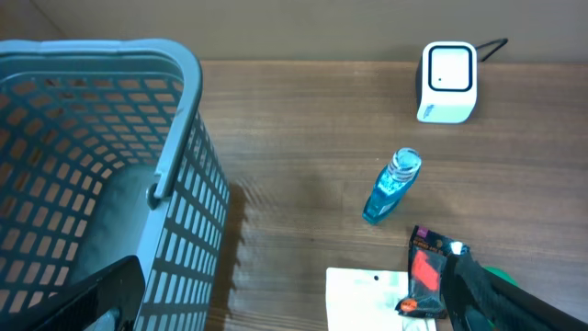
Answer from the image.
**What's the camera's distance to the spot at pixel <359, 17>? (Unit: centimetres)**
About 55.7 cm.

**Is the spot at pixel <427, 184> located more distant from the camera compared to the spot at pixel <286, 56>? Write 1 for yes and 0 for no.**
0

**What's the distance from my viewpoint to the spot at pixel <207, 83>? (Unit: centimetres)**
About 65.6 cm.

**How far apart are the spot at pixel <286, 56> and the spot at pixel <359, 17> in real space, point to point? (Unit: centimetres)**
About 17.7 cm.

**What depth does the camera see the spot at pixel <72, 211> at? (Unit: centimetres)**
About 46.2 cm.

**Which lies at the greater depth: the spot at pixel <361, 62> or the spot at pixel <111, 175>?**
The spot at pixel <361, 62>.

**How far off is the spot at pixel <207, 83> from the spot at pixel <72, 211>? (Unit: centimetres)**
About 35.6 cm.

